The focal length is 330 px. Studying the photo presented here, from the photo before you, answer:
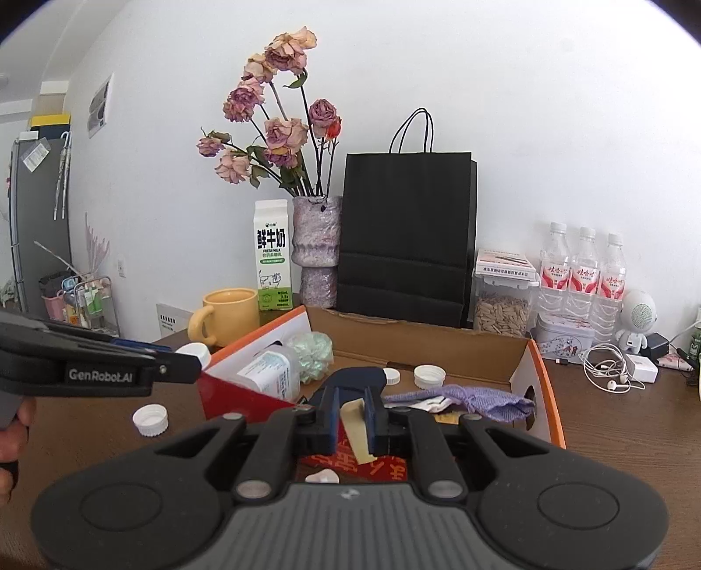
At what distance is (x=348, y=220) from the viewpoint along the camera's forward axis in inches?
24.49

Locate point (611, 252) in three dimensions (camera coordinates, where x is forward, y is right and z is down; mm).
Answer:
(462, 490, -122)

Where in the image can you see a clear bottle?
(272,371)

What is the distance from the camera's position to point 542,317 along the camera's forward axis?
0.50 meters

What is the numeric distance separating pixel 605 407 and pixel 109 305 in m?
2.13

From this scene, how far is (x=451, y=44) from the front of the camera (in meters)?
0.50

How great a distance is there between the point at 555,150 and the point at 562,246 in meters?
0.20

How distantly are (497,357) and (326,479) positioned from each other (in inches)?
10.87

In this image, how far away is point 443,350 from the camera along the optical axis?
16.78 inches

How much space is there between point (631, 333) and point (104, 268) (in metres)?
2.30

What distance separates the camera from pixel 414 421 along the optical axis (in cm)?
8.8

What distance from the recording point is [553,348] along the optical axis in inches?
18.44

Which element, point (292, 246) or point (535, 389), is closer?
point (535, 389)

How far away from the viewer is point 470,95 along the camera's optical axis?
52.6 centimetres

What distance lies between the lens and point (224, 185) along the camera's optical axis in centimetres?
89.6

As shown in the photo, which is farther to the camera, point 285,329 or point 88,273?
point 88,273

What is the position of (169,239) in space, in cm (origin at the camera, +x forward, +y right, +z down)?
(110.6, -71.1, -30.2)

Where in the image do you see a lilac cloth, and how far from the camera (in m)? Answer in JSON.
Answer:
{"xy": [465, 397], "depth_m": 0.263}

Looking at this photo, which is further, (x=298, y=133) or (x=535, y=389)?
(x=298, y=133)
